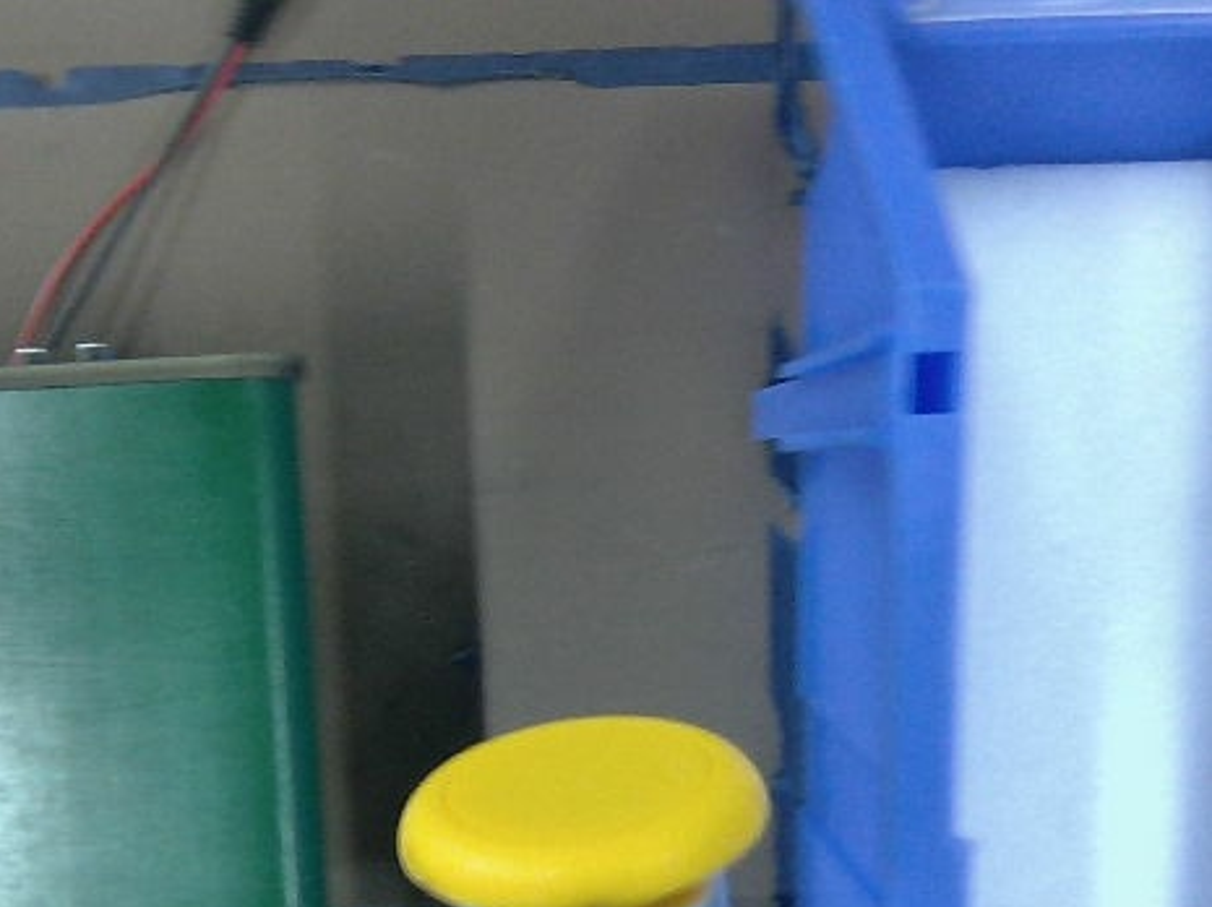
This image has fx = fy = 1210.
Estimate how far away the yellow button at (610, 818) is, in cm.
14.2
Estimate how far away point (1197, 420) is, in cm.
31.5
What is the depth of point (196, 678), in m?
0.281
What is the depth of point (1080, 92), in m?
0.282
